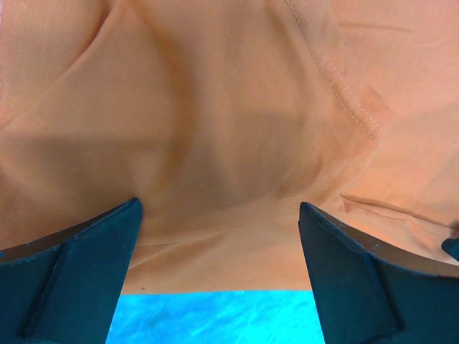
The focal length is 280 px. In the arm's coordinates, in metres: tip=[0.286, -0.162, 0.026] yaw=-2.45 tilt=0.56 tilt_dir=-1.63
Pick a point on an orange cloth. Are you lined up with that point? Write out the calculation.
Orange cloth: at (226, 112)
Where the gripper would land: (210, 196)
Error right in the picture ≈ 0.010 m
Error up in the picture ≈ 0.047 m
Picture right, in the arm's axes = (cos(yaw), sin(yaw)) = (cos(-2.45), sin(-2.45)) = (-0.770, -0.638)
Picture up, in the arm's axes = (-sin(yaw), cos(yaw)) = (0.638, -0.770)
Move = error right * picture right + error up * picture up = 0.010 * (-0.770, -0.638) + 0.047 * (0.638, -0.770) = (0.022, -0.043) m
New position = tip + move = (0.286, -0.162) + (0.022, -0.043) = (0.308, -0.205) m
Distance to move = sqrt(0.022^2 + (-0.043)^2) = 0.048 m
Lined up (within 0.02 m)? 0.048 >= 0.02, so no
